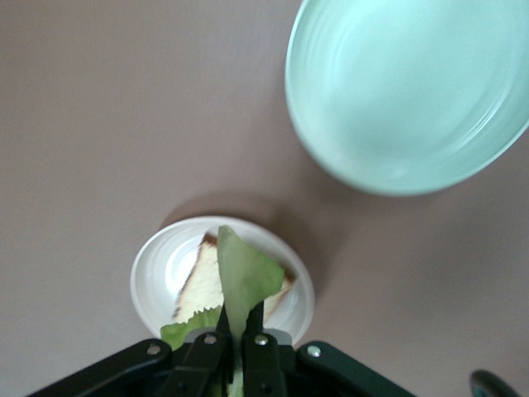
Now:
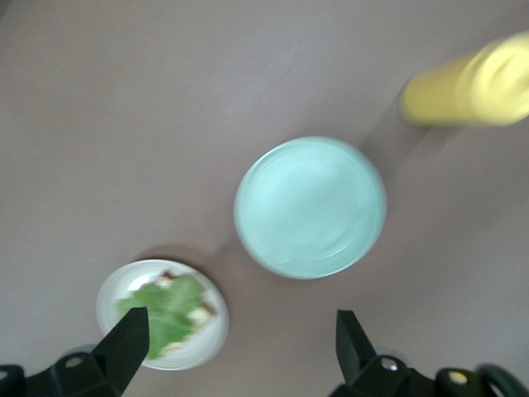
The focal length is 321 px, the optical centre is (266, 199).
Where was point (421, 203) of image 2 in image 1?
out of view
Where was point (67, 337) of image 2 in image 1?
[114, 344]
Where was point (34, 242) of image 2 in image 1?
[31, 236]
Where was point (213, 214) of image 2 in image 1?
[254, 127]
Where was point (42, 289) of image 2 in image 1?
[64, 292]
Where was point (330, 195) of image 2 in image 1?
[449, 31]
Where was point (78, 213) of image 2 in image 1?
[67, 181]
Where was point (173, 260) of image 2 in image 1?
[214, 214]
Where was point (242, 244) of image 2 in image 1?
[310, 164]
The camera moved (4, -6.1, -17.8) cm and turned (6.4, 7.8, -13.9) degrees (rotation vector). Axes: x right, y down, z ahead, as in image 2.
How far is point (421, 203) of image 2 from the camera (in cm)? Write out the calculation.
Same point in image 1: out of view, so can't triangulate
Depth by eye ≈ 45.3 cm
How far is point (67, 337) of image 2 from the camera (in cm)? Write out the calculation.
Same point in image 1: (114, 344)
Lens distortion: small
With the camera's turn undone = (114, 344) rotated by (-6.4, -7.8, 13.9) degrees = (5, 351)
Shift in x = 5 - 67 = -62 px
Pixels from centre = 5 - 266 = -261 px
Depth = (focal length * move right - pixels from centre * move ahead) / shift = (321 * 4 - (-261) * (-17.8)) / (-62) = (1284 - 4645.8) / (-62) = -3361.8 / (-62) = 54.2 cm
